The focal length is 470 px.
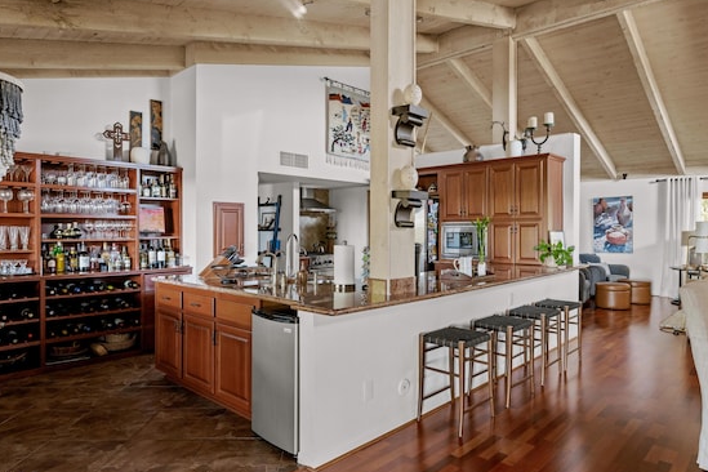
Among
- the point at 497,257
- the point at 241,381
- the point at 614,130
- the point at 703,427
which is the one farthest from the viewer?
the point at 614,130

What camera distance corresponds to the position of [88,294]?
4.91 meters

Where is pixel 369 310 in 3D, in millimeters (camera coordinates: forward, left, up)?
(2886, -95, -450)

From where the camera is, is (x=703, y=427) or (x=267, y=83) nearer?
(x=703, y=427)

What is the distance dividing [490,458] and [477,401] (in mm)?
937

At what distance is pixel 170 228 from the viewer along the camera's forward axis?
19.3 feet

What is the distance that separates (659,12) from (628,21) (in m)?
0.43

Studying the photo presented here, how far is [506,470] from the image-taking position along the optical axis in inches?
103

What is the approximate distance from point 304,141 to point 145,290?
9.89ft

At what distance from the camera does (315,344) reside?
264cm

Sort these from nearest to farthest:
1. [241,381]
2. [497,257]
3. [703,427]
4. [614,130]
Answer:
[703,427]
[241,381]
[497,257]
[614,130]

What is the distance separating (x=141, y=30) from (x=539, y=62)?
219 inches

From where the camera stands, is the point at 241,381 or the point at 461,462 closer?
the point at 461,462

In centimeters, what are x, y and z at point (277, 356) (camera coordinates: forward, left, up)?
(280, 45, -71)

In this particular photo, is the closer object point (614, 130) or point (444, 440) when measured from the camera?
point (444, 440)

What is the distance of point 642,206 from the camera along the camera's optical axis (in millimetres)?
10020

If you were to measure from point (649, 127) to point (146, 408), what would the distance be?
8.98 m

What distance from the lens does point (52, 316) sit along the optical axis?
4715mm

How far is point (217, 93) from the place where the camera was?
585 cm

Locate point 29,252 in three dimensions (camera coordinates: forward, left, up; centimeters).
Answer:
(471, 321, -16)

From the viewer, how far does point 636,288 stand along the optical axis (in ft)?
28.8

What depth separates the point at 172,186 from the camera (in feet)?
19.0

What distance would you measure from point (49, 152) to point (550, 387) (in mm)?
5537
